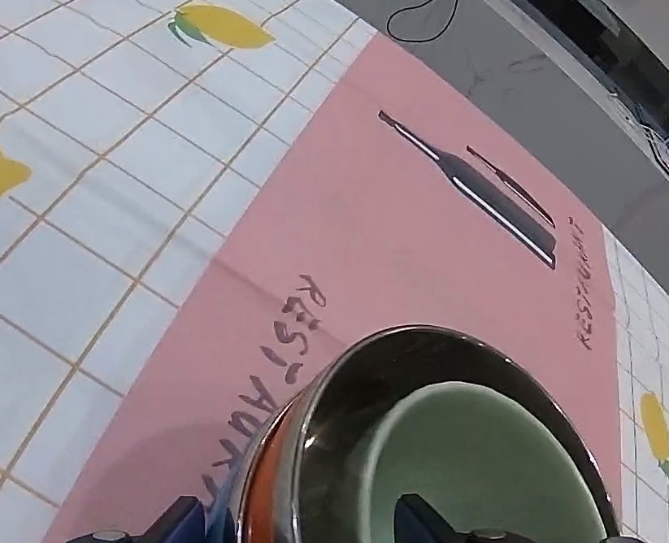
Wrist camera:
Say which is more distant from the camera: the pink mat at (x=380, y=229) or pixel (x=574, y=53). pixel (x=574, y=53)
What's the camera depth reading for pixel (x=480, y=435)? around 172mm
